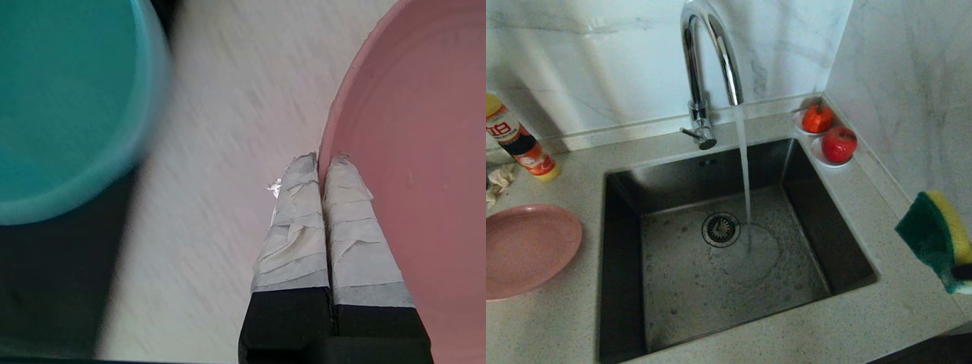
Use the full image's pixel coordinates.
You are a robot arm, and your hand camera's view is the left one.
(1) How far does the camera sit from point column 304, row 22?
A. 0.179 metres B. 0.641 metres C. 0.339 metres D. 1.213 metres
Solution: A
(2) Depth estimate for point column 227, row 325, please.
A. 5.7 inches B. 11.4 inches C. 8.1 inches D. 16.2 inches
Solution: C
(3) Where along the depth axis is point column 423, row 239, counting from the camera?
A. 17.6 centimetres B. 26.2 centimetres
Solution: A
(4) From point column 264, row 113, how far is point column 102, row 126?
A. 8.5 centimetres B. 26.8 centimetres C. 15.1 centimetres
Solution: A
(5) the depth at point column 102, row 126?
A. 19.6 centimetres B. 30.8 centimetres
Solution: A
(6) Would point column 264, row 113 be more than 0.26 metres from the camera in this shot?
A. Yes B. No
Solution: B
